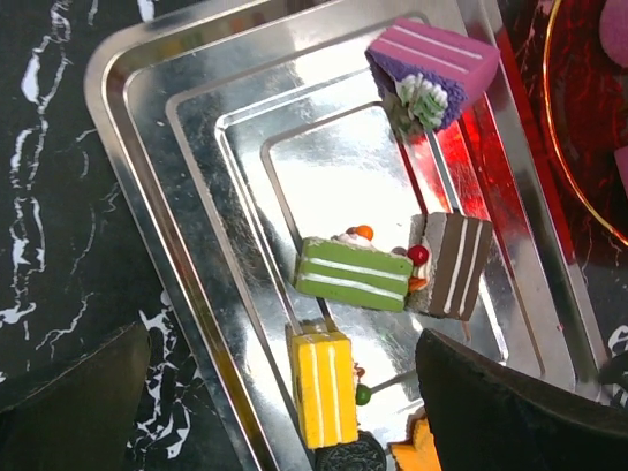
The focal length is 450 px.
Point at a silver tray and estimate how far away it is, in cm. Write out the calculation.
Position in the image: (241, 121)
Edge pixels: (177, 312), (531, 163)
Apparent span = √((531 − 177)² + (312 − 163)²) = 384 px
Real span ≈ 24.9 cm
Depth = focal length × real span ÷ apparent span = 450 × 24.9 ÷ 384 = 29.2 cm
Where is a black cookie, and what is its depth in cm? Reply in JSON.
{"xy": [348, 469], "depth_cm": 28.7}
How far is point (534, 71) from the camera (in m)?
0.299
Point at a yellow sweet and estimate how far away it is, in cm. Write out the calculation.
Position in the image: (320, 354)
Edge pixels: (319, 333), (329, 444)
Apparent span = √((329 − 319)² + (444 − 333)²) = 111 px
Real span ≈ 6.7 cm
Depth = focal length × real span ÷ apparent span = 450 × 6.7 ÷ 111 = 27.2 cm
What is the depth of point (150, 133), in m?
0.271
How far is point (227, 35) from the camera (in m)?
0.272
